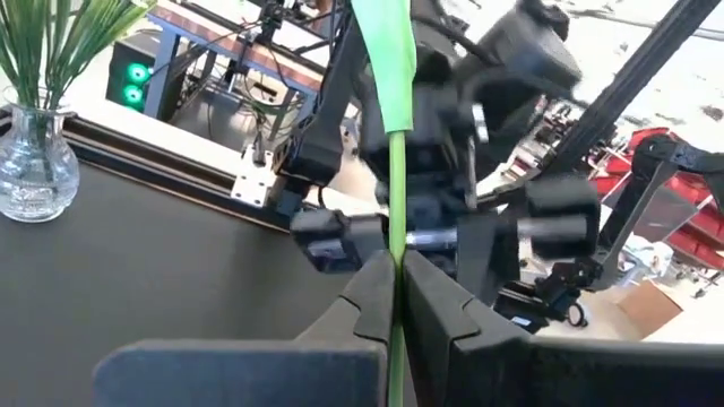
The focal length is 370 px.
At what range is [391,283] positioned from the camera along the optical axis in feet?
0.27

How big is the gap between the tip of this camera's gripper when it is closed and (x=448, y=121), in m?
0.11

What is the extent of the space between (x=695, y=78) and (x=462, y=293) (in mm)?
5461

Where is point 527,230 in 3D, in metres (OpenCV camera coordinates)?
(0.092, 0.013, 0.205)

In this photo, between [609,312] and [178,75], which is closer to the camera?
[178,75]

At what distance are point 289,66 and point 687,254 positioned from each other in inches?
193.40

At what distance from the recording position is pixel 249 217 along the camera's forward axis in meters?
0.56

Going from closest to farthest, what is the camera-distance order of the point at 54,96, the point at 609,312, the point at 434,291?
the point at 434,291, the point at 54,96, the point at 609,312

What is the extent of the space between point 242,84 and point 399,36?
2737 mm

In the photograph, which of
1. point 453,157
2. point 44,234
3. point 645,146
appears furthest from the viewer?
point 645,146

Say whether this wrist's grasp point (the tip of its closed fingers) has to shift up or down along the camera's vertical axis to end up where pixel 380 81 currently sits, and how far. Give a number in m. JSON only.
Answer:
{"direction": "up", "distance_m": 0.055}

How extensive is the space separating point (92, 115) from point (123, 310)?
359 mm

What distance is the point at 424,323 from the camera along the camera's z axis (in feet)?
0.25

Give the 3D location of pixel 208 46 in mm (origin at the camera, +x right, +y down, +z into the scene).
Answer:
(-586, -602, 1371)

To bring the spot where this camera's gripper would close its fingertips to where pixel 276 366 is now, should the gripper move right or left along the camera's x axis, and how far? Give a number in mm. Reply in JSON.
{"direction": "left", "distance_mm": 18}

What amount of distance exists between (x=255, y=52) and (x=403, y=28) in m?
1.46

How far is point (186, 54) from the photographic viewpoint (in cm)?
155.8

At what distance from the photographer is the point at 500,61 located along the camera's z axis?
0.736 feet

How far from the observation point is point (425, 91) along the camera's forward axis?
0.645 feet

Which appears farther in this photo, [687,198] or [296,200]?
[687,198]

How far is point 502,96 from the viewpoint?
232mm

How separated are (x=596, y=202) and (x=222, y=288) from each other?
38.8 centimetres

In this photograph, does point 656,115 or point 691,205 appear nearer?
point 691,205

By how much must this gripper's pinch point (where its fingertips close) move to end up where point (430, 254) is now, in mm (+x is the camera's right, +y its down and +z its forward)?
(32, 11, 122)

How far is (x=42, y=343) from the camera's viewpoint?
30.2cm

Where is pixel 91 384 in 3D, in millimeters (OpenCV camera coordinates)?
(-222, 145, 295)

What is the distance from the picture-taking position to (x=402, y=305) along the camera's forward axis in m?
0.09
